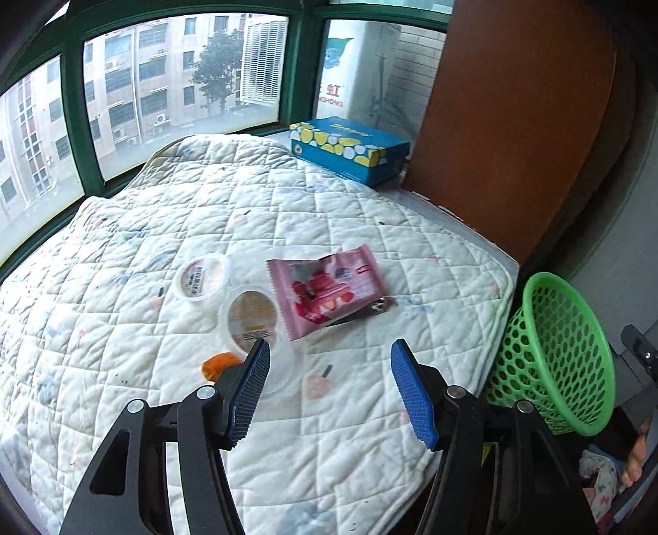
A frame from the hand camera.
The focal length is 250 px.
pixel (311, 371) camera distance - 22.7 centimetres.
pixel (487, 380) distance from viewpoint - 29.6 centimetres.
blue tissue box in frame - True.
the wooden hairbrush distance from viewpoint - No wooden hairbrush in this image.
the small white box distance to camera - Not in frame.
